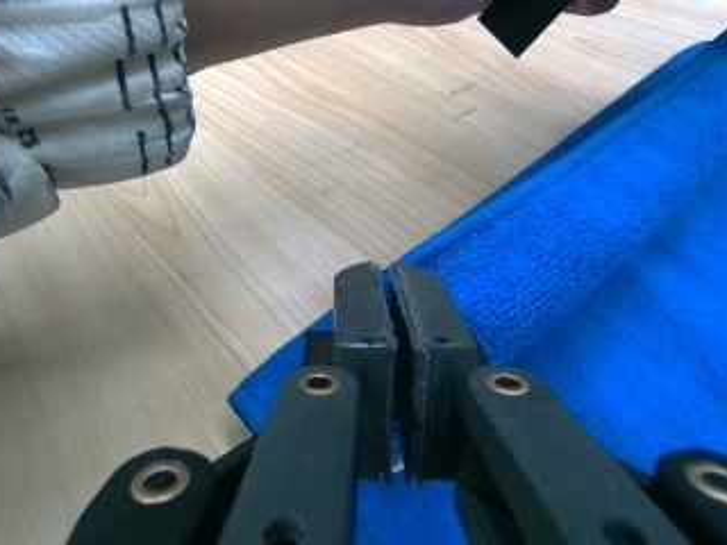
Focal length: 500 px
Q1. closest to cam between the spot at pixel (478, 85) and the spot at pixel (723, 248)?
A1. the spot at pixel (723, 248)

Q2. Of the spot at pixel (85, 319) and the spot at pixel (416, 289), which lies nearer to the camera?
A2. the spot at pixel (416, 289)

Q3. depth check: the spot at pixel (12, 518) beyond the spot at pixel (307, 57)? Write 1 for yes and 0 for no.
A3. 0

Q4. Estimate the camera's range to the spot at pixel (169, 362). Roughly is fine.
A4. 0.19 metres

